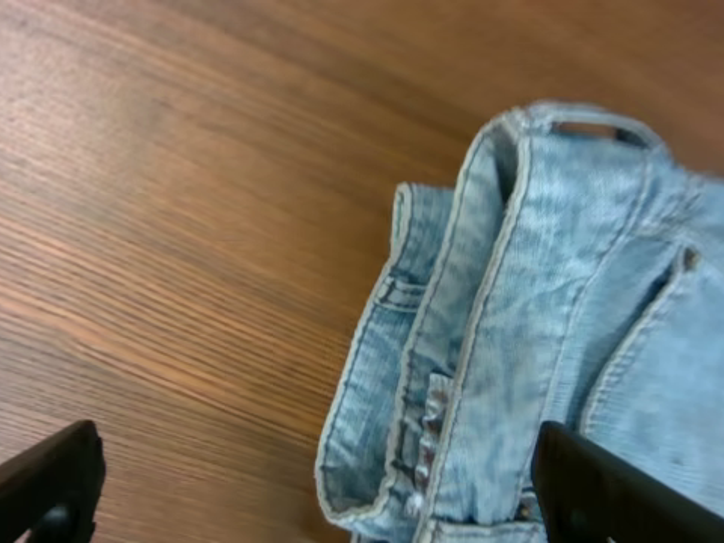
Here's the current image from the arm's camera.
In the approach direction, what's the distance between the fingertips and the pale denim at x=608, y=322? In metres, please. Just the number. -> 0.119
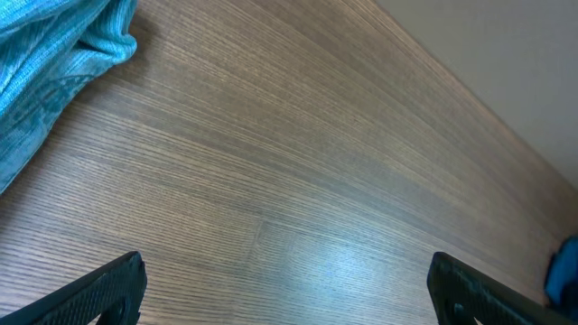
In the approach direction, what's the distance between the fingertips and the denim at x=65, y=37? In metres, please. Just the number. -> 0.097
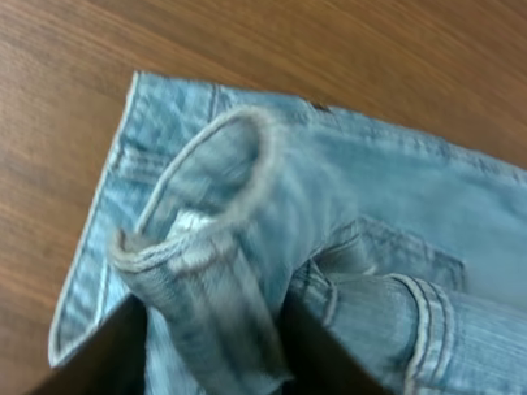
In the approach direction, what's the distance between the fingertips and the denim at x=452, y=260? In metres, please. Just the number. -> 0.121
